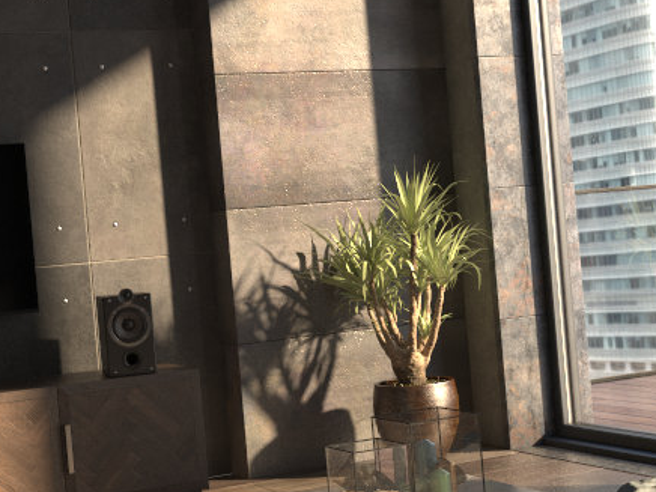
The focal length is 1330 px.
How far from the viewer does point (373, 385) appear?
6189 mm

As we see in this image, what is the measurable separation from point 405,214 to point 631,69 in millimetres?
1124

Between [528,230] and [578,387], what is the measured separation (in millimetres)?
751

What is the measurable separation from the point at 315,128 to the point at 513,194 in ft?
3.17

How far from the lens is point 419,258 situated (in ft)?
18.7

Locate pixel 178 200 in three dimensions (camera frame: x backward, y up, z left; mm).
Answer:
(-5989, 204, 678)

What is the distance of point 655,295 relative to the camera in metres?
5.61

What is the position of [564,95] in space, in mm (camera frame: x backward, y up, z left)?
(-6042, 676, -1064)

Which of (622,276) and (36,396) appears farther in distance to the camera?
(622,276)

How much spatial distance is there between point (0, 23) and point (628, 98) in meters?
2.69

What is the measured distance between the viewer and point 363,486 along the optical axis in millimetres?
3120

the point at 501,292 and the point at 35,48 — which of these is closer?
the point at 35,48

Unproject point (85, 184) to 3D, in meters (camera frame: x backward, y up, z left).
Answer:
(-5.80, 0.27, 1.07)

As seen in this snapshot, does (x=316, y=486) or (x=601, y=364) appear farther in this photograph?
(x=601, y=364)

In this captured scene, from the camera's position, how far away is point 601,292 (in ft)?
19.4

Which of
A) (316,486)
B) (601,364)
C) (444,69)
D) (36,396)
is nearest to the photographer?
(36,396)

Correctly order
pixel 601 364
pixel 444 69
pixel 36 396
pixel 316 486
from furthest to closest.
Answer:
pixel 444 69 > pixel 601 364 > pixel 316 486 > pixel 36 396

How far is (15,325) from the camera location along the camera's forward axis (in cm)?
564

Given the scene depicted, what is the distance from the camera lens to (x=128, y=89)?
5.90m

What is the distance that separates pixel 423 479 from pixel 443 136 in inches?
132

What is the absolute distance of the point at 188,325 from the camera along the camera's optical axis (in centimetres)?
599

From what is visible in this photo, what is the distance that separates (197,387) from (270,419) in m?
0.60

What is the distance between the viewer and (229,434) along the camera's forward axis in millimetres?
6059
